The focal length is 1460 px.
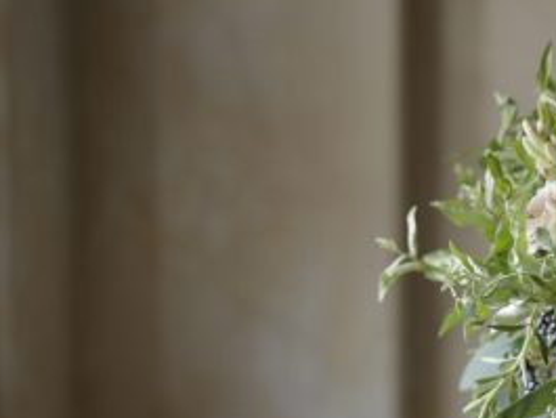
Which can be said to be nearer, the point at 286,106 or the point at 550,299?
the point at 550,299

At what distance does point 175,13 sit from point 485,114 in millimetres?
721

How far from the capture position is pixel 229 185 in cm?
324

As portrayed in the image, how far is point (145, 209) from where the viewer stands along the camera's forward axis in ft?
10.9

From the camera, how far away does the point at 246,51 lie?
3.23 m

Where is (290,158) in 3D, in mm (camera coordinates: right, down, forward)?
(28, -110, 3203)

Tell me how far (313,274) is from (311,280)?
15mm

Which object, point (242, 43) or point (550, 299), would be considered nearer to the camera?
point (550, 299)

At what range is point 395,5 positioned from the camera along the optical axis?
3.15m

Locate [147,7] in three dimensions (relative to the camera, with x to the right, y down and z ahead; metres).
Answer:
(-0.29, -0.45, 3.30)

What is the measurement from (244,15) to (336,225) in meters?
0.50

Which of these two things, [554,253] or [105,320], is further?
[105,320]

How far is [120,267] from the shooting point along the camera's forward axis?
10.9ft

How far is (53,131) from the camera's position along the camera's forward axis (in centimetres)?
324

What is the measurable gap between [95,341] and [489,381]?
6.09ft

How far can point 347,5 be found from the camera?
3.17m

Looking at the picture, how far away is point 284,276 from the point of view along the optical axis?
3219 mm

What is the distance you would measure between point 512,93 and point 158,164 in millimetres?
803

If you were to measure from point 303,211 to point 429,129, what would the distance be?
337 millimetres

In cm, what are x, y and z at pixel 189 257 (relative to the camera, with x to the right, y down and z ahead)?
(-20, 11, 327)

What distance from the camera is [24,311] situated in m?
3.07
